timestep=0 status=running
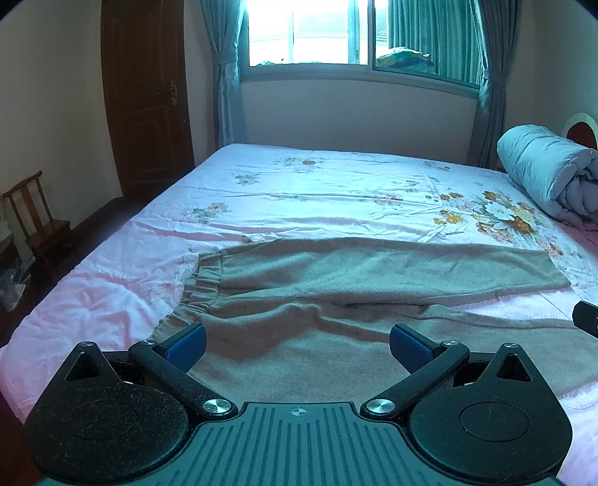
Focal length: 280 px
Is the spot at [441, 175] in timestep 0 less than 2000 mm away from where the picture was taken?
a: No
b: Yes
b: Yes
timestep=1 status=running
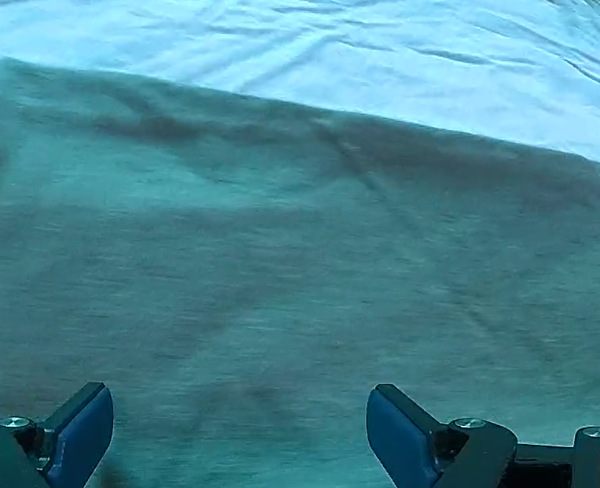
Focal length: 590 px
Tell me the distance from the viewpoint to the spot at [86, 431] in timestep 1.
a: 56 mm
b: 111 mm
b: 111 mm
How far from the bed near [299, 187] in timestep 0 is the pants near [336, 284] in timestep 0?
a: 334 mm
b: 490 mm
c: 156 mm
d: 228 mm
b: 490 mm
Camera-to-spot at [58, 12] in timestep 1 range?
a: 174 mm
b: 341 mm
b: 341 mm
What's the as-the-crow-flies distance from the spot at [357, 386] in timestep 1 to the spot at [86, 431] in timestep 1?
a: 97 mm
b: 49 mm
a: 97 mm
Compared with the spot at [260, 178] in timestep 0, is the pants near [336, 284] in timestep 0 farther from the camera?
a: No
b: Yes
a: No
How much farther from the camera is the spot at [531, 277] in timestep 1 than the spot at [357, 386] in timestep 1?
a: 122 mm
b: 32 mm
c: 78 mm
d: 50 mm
d: 50 mm
